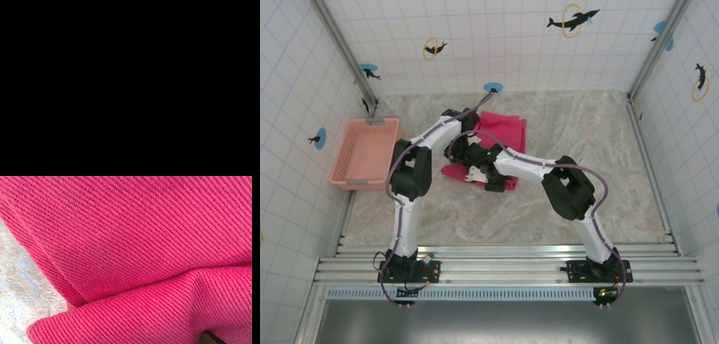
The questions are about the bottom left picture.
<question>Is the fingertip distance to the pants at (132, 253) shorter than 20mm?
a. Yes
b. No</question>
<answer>b. No</answer>
